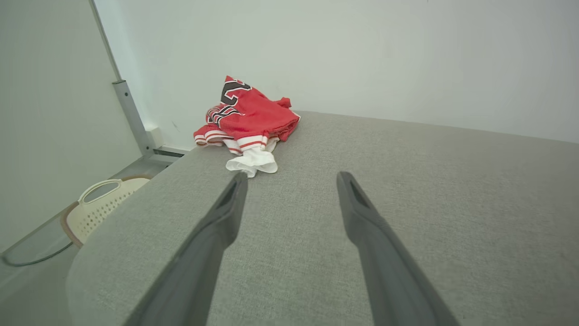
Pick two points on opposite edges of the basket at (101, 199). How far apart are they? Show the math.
Real span ≈ 21.2 cm
Opposite edges: (66, 234), (125, 177)
Apparent span = √((125 − 66)² + (234 − 177)²) = 82 px
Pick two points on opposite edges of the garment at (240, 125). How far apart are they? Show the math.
Real span ≈ 13.2 cm
Opposite edges: (208, 111), (276, 142)
Apparent span = √((276 − 208)² + (142 − 111)²) = 75 px
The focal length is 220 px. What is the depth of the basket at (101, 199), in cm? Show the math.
Distance from the camera = focal length × real span ÷ apparent span = 220 × 21.2 ÷ 82 = 56.9 cm
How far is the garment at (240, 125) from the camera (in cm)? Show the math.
Distance from the camera = focal length × real span ÷ apparent span = 220 × 13.2 ÷ 75 = 38.7 cm
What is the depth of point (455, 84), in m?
0.552
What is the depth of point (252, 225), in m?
0.244
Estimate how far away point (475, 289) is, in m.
0.177
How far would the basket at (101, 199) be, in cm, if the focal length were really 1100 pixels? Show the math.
Distance from the camera = focal length × real span ÷ apparent span = 1100 × 21.2 ÷ 82 = 284.4 cm
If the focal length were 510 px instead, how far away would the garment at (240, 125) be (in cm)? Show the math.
Distance from the camera = focal length × real span ÷ apparent span = 510 × 13.2 ÷ 75 = 89.8 cm
